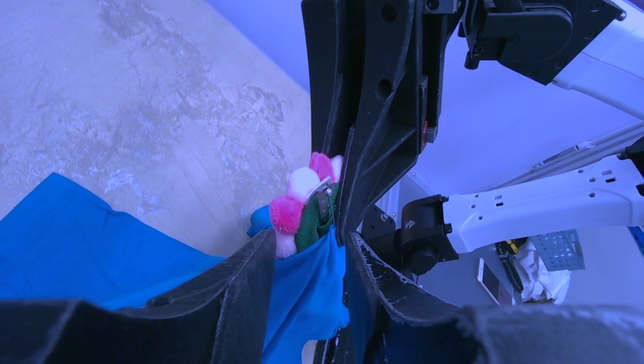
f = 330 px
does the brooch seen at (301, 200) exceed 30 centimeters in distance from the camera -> Nope
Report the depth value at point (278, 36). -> 60.0 centimeters
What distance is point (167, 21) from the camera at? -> 45.8 centimeters
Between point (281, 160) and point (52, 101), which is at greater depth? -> Point (281, 160)
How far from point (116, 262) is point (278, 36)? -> 47.1 centimeters
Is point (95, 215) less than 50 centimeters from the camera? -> Yep
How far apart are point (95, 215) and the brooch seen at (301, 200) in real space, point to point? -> 24.8 centimeters
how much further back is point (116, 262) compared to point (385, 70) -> 13.5 centimeters
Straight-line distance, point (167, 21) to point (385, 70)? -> 43.0 centimeters
